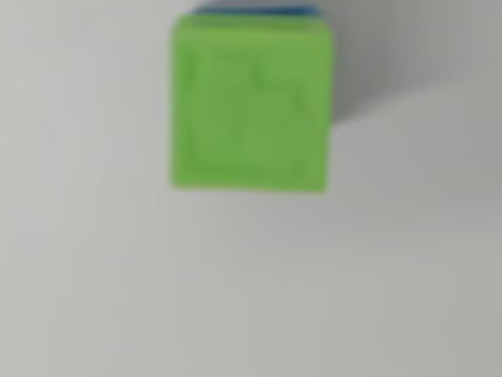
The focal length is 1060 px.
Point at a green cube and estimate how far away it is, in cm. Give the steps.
Pixel: (252, 74)
Edge pixels: (174, 99), (331, 104)
Size in pixels = √((331 - 174)² + (104 - 99)²) = 157 px
Actual size ≈ 5.3 cm
Depth = focal length · actual size / size in pixels = 1060 · 5.3 / 157 = 35.8 cm
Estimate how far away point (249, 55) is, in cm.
35.2
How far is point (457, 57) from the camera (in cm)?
45.3
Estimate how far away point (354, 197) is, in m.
0.471
